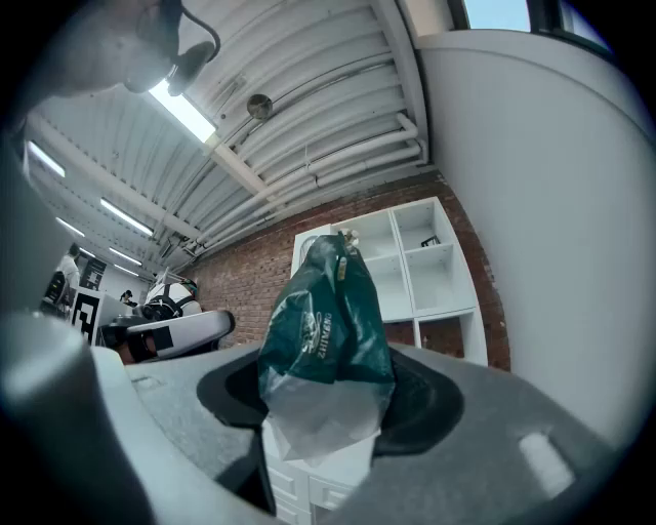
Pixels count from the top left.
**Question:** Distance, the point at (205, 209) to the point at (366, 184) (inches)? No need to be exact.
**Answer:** roughly 106 in

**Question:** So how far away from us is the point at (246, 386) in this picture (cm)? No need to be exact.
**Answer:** Close to 7 cm.

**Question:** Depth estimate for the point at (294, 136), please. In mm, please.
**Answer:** The depth is 1398 mm.

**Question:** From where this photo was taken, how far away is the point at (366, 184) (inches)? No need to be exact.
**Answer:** About 61 in from the camera.

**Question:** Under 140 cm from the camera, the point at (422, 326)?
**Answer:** Yep.

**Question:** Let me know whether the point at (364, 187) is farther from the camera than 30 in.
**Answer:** Yep.

